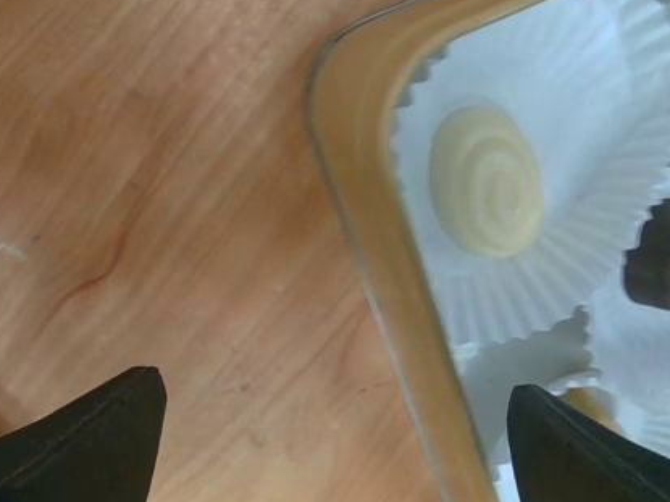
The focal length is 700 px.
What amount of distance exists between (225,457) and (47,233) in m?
0.078

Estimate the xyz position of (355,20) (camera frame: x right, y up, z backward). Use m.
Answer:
(0.005, 0.054, -0.169)

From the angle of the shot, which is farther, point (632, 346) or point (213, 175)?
point (632, 346)

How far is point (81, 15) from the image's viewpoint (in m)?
0.154

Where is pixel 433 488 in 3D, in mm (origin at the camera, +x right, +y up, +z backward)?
(31, -75, -214)

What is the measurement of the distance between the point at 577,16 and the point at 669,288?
0.076 meters

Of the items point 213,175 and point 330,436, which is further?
point 330,436

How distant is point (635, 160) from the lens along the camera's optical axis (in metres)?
0.173

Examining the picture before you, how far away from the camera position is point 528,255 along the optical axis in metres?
0.179

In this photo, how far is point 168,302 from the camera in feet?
0.578

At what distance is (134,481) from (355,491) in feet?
0.313

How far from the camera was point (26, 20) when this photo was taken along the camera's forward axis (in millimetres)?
152

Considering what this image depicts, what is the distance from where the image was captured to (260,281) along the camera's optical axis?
0.181 meters

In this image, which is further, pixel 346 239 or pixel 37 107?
pixel 346 239

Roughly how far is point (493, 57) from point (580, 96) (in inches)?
0.96

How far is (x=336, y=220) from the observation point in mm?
181

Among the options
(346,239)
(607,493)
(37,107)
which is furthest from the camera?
(346,239)

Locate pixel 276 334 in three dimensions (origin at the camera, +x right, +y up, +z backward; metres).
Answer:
(-0.016, -0.023, -0.186)

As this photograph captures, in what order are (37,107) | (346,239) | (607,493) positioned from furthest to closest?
(346,239) > (37,107) > (607,493)

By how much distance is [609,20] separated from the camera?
0.166m

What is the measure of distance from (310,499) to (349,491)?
0.48 inches

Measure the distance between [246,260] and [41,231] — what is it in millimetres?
49

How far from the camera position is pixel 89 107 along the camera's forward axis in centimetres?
15.9
